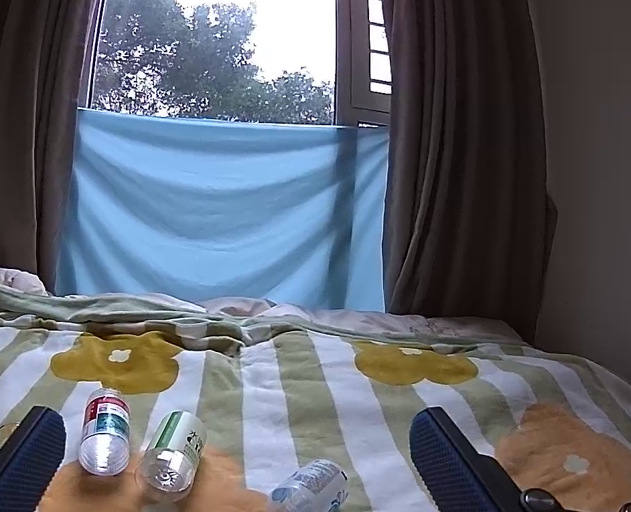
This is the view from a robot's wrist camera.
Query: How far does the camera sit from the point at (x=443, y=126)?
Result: About 1.16 m
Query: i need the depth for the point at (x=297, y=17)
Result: About 1.30 m
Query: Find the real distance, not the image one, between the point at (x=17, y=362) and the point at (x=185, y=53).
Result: About 1.11 m
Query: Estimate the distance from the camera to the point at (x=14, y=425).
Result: About 0.41 m
